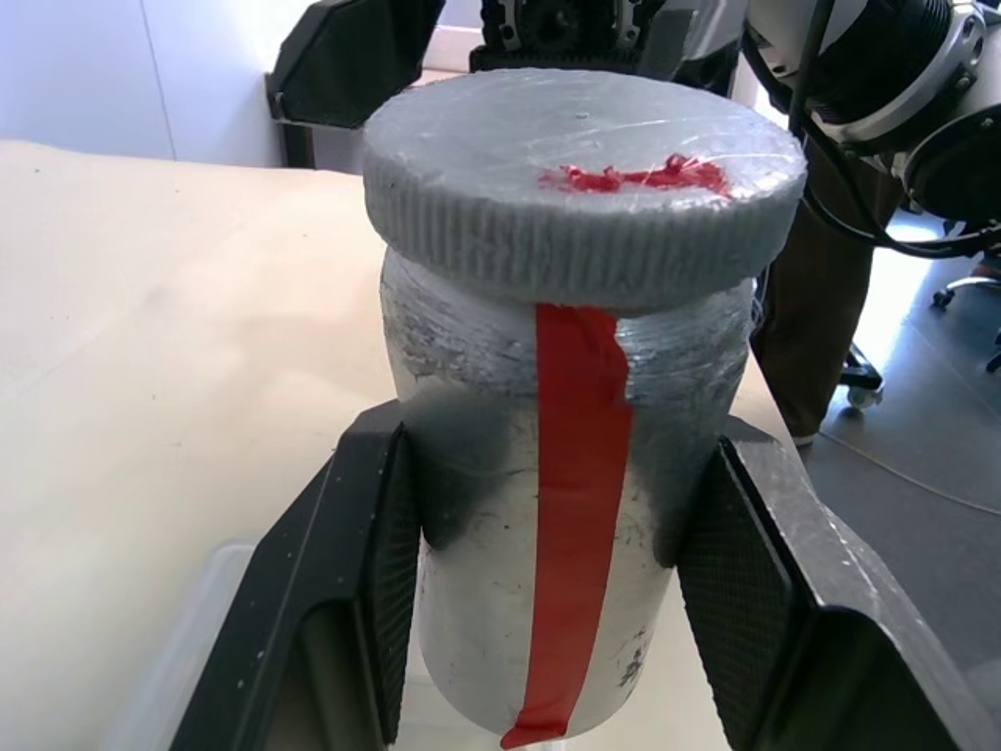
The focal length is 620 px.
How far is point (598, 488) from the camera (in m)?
0.07
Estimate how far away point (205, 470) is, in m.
0.28
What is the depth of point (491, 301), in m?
0.06
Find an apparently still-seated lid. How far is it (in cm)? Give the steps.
Position in the image: (537, 186)
Opposite edges: (364, 178), (797, 197)
Size in pixels = √((797 − 364)² + (197 − 178)²) = 433 px
Actual size ≈ 4.3 cm
Depth = focal length × actual size ÷ size in pixels = 620 × 4.3 ÷ 433 = 6.2 cm
